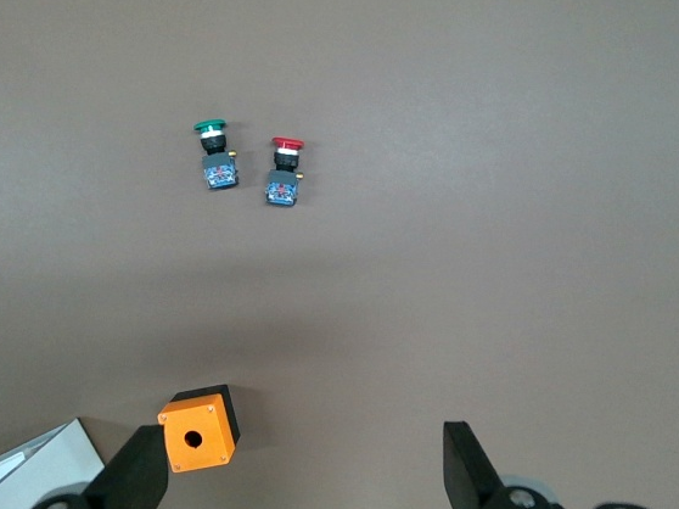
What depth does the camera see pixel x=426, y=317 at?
approx. 23.6 inches

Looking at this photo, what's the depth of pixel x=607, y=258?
approx. 23.0 inches

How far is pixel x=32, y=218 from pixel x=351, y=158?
approx. 16.2 inches

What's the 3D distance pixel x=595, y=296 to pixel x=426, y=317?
approx. 8.4 inches

